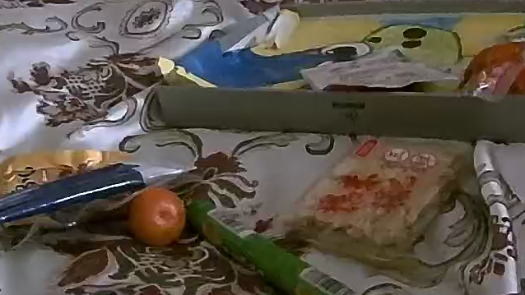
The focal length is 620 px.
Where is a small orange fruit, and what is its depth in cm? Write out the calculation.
Pixel: (156, 218)
Edge pixels: (156, 187), (156, 246)
Apparent size = 246 − 187 = 59 px
Physical size ≈ 3.5 cm
Depth = focal length × physical size / apparent size = 620 × 3.5 / 59 = 36.8 cm
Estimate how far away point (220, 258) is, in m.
0.342
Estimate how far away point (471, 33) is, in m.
0.599
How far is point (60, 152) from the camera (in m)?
0.399
